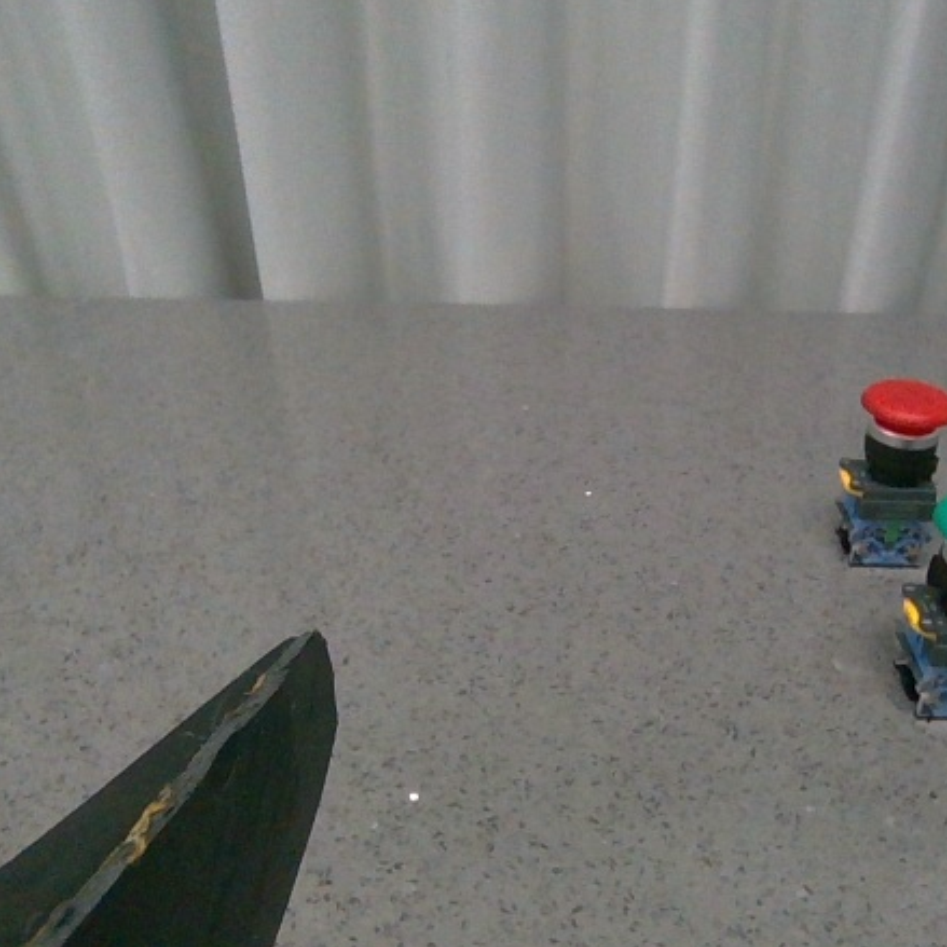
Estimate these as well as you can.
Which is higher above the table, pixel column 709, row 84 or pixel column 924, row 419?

Pixel column 709, row 84 is higher.

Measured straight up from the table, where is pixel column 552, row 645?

It's 0.0 cm up.

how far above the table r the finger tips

The tips are 15.3 cm up.

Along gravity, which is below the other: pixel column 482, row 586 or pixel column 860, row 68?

Pixel column 482, row 586 is lower.

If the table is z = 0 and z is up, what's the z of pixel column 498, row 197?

Its height is 7.8 cm.

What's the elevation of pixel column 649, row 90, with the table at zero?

It's 15.5 cm up.

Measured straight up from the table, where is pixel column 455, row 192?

Its height is 8.1 cm.

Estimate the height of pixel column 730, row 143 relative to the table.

It's 12.1 cm up.

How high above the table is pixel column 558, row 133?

Its height is 12.3 cm.

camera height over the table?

The camera is at 22.0 cm.

